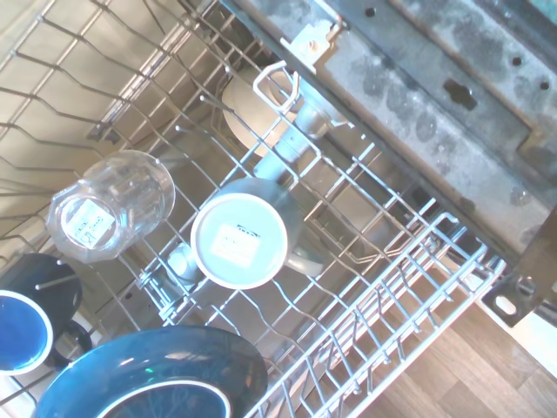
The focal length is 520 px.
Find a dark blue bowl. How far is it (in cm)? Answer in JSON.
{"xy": [148, 383], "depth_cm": 42.6}
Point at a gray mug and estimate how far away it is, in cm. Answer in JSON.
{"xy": [239, 241], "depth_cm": 40.5}
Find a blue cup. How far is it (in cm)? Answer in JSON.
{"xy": [22, 318], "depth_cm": 47.6}
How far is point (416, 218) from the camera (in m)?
0.50
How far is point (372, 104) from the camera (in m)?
0.30
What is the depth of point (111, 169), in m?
0.45
